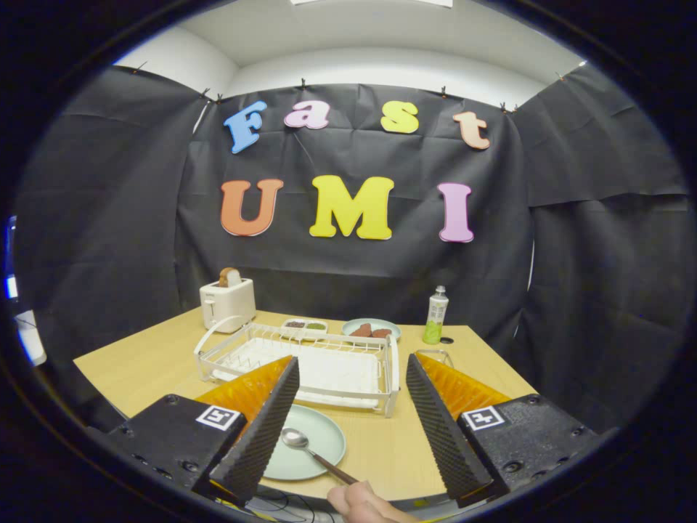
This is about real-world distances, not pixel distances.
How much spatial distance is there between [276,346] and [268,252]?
0.52 metres

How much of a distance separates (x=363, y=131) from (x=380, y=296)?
86.3 centimetres

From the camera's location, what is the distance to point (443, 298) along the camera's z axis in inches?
26.43

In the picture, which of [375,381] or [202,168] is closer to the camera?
[375,381]

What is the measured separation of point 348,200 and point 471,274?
658mm

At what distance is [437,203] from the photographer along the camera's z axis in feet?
3.06

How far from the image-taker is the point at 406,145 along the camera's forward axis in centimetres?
92.1

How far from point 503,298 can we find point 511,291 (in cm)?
5.7

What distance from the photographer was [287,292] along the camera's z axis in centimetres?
99.3

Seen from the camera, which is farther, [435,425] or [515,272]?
[515,272]

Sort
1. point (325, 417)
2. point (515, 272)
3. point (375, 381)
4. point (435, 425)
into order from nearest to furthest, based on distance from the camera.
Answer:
1. point (435, 425)
2. point (325, 417)
3. point (375, 381)
4. point (515, 272)

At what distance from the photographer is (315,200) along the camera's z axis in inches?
37.85

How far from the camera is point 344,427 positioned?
0.29 meters

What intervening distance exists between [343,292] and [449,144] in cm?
93.6

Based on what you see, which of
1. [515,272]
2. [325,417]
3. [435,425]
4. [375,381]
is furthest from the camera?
[515,272]

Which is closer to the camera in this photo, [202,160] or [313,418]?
[313,418]

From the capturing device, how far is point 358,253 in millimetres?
968

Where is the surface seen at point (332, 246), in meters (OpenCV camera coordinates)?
(-0.065, -0.071, 0.972)

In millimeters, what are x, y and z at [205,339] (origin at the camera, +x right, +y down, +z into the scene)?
(-297, 180, 388)

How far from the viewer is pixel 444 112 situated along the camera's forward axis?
88.8 centimetres

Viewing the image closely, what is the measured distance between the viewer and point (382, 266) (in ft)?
3.17

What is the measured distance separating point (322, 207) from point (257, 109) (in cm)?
79.4

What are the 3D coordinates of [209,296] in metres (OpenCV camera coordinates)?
(-0.430, 0.121, 0.622)
